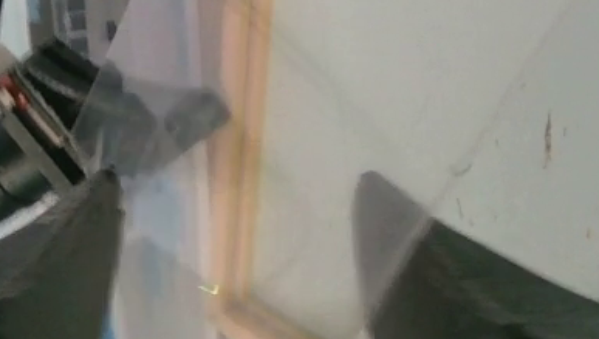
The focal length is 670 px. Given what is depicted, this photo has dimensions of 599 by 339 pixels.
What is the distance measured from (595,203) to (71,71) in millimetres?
282

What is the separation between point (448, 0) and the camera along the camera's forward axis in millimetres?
309

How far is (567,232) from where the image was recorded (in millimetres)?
290

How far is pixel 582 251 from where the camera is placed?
0.29 metres

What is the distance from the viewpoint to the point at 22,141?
36.4 centimetres

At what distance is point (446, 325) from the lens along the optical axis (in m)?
0.09

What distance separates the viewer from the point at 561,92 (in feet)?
0.92

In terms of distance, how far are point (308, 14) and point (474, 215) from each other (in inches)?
5.51

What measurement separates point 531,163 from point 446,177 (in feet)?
0.14

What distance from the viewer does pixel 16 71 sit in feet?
1.17

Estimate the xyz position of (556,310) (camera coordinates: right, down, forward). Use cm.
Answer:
(2.8, 1.5, 7.8)

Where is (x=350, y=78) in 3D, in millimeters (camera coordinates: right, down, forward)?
(26, -49, 356)

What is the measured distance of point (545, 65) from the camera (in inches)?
11.17

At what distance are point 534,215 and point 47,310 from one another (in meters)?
0.25

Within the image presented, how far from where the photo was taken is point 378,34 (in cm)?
33.9

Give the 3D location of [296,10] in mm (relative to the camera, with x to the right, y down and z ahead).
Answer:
(-2, -91, 376)
